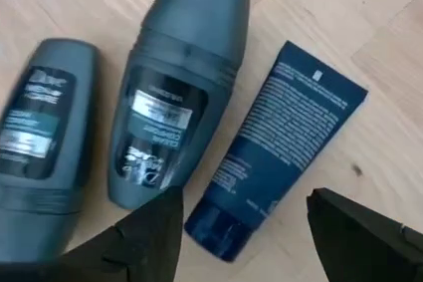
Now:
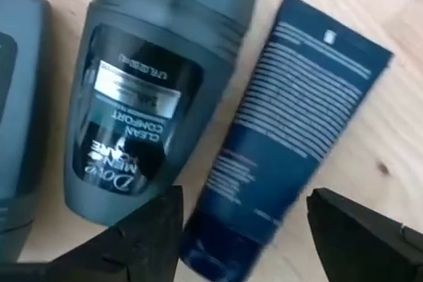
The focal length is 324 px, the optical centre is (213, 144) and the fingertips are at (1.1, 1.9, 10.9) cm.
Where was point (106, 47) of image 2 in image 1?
[141, 80]
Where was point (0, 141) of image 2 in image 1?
[64, 148]
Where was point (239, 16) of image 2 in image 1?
[234, 57]
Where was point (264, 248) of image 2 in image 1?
[253, 231]
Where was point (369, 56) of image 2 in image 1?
[348, 92]
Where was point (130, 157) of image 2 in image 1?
[157, 159]
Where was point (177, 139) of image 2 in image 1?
[191, 144]
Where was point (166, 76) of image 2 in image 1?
[182, 99]
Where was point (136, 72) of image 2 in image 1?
[162, 97]
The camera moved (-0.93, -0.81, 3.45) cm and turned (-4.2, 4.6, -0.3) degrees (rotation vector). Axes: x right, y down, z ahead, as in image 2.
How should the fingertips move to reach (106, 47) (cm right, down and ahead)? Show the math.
Same point in image 1: (141, 80)
Lens distortion: small
With the camera's turn undone = (141, 80) rotated by (4.2, -4.6, 0.3) degrees = (112, 53)
Disparity in x = 112 − 106 = 6 px, too small to triangulate
Estimated depth ≈ 8.9 cm
Right of the camera = (x − centre x) × depth / focal length = (106 − 213) × 8.9 / 324 = -2.9 cm
Down from the camera = (y − centre y) × depth / focal length = (47 − 144) × 8.9 / 324 = -2.7 cm
Offset = (right, down, depth) − fingertips = (-2.9, -2.7, 8.9) − (1.1, 1.9, 10.9) = (-4.0, -4.6, -2.0) cm
Is that point where the fingertips would close? no
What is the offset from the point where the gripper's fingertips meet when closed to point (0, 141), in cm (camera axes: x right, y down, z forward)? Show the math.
Same point in image 1: (64, 148)
Lens distortion: small
With the camera's turn undone = (64, 148) rotated by (4.2, -4.6, 0.3) degrees = (31, 123)
Disparity in x = 31 − 0 = 31 px
Pixels from centre = 31 − 213 = -182 px
Depth = (focal length × move right − pixels from centre × move ahead) / disparity = (324 × (-0.93) − (-182) × 3.45) / 31 = (-301.32 − (-627.9)) / 31 = 326.58 / 31 = 10.5 cm
Right of the camera = (x − centre x) × depth / focal length = (0 − 213) × 10.5 / 324 = -6.9 cm
Down from the camera = (y − centre y) × depth / focal length = (141 − 144) × 10.5 / 324 = -0.1 cm
Offset = (right, down, depth) − fingertips = (-6.9, -0.1, 10.5) − (1.1, 1.9, 10.9) = (-8.0, -2.0, -0.4) cm
Is that point where the fingertips would close? no
